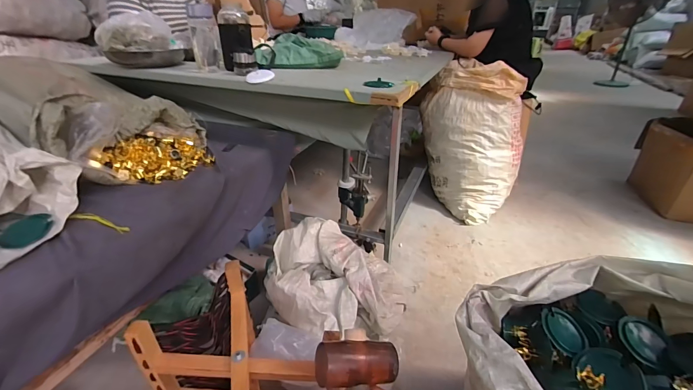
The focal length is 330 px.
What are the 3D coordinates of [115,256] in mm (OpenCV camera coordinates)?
(-384, 102, 545)

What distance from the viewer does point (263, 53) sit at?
1.05 metres

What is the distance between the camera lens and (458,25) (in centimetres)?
179.1

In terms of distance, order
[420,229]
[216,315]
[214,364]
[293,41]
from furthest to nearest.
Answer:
1. [420,229]
2. [293,41]
3. [216,315]
4. [214,364]

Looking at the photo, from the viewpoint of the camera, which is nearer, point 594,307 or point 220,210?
point 594,307

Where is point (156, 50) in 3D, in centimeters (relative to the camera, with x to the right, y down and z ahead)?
(-55.4, -42.1, 95.5)

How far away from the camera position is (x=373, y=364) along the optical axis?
0.42 metres

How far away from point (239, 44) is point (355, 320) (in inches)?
32.27

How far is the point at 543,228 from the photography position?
1.46 meters

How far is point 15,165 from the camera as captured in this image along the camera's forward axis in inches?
22.04

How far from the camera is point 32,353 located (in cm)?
45.2

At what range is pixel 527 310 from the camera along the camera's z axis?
0.60 m

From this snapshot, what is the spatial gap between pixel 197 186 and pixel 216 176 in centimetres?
6.1

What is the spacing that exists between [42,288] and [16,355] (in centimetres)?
8.7

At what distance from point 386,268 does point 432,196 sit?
2.749ft

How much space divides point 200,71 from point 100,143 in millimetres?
386

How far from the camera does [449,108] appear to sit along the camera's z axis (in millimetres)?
1369

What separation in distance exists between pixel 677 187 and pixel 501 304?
147.7 centimetres

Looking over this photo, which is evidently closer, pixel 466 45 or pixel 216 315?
pixel 216 315

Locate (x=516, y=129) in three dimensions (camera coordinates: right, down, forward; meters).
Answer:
(0.714, -0.272, 1.376)

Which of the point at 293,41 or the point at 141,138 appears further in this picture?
the point at 293,41

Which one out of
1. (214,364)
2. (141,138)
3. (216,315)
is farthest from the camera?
(141,138)

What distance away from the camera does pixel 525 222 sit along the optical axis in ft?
4.90
